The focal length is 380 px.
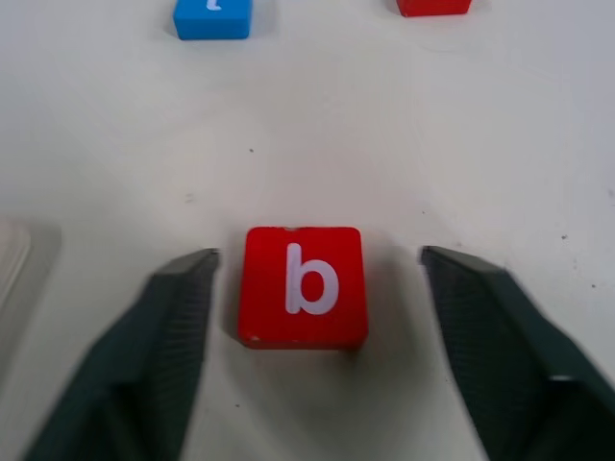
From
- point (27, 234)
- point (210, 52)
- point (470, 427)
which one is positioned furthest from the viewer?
point (210, 52)

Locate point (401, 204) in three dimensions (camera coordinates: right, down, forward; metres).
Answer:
(0.032, -0.008, 0.121)

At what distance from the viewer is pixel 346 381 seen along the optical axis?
95 mm

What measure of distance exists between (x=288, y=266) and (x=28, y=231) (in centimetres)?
8.0

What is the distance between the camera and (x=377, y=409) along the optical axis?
91 millimetres

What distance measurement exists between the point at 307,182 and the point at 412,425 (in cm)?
7.5

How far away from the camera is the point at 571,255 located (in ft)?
0.374

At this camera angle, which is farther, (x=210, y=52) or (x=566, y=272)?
(x=210, y=52)

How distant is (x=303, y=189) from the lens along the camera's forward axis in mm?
123

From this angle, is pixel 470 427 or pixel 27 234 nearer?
pixel 470 427

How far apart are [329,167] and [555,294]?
7.8cm

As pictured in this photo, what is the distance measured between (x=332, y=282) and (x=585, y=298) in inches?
2.93

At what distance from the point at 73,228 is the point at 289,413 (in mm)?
82

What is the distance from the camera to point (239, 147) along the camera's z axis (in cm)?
13.2

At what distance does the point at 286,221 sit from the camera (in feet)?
0.383

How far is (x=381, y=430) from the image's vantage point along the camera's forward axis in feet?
0.290

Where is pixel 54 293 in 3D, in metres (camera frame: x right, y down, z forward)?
(-0.067, 0.017, 0.102)

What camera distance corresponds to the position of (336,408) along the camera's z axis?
92mm

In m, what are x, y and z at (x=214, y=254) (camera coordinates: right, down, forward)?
(-0.023, 0.007, 0.101)

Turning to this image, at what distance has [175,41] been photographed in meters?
0.163

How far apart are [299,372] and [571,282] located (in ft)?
0.273

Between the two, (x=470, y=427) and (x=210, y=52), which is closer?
(x=470, y=427)

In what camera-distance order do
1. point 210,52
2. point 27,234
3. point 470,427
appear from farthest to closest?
point 210,52, point 27,234, point 470,427
